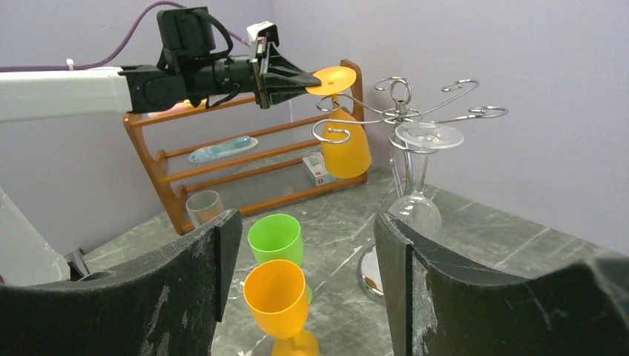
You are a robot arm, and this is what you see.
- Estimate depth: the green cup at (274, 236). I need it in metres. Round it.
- 0.54 m
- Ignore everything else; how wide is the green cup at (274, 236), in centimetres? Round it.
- 9 cm
